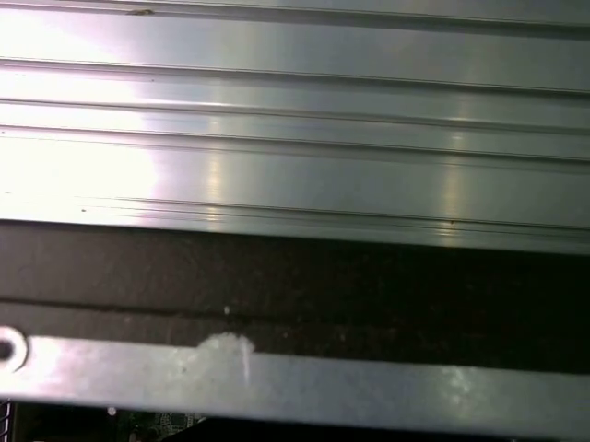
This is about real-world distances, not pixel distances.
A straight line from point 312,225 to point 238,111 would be 8 centimeters long.
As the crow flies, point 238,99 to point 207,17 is 5 centimeters.
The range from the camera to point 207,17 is 21 centimeters.
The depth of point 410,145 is 21 centimeters.
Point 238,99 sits 21 centimeters from the camera.
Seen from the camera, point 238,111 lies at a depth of 21 centimeters.
